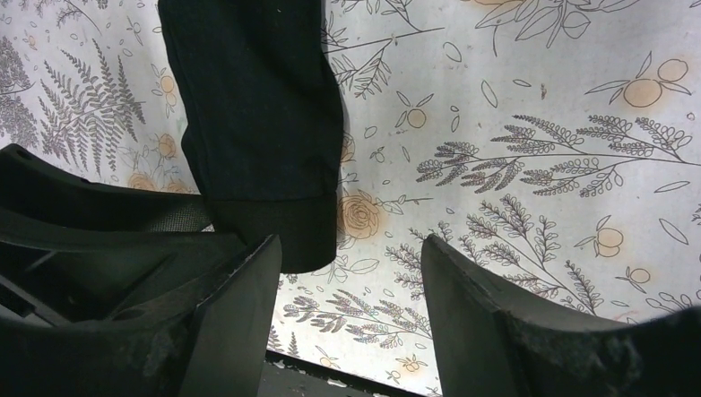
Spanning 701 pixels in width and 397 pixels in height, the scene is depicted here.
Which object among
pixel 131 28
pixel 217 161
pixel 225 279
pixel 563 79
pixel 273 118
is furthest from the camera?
pixel 131 28

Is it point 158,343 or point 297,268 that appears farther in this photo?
point 297,268

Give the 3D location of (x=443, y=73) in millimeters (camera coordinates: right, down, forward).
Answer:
(42, -57, 175)

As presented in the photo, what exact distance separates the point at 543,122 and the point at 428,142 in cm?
5.1

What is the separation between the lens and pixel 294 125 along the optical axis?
203mm

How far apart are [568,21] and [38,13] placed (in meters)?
0.37

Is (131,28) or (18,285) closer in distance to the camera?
(18,285)

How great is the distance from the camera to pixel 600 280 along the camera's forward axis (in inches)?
6.73

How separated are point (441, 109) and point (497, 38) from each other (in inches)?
1.47

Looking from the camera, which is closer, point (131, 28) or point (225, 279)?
point (225, 279)

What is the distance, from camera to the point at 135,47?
260 millimetres

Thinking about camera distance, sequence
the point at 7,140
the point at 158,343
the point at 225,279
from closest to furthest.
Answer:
the point at 158,343, the point at 225,279, the point at 7,140

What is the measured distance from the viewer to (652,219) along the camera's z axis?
6.10 inches

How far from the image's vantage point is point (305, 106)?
0.20 metres

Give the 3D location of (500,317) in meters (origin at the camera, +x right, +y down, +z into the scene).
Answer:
(0.028, 0.022, 0.073)

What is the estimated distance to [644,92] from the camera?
0.14 meters

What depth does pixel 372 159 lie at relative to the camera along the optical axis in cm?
20.4

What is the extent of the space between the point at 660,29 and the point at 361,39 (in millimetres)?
118

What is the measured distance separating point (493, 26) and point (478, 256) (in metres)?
0.11

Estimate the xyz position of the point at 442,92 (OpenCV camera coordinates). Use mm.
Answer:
(42, -49, 178)

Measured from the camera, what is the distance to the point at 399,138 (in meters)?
0.19

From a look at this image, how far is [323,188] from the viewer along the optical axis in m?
0.21

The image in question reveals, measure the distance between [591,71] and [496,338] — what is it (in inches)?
5.04
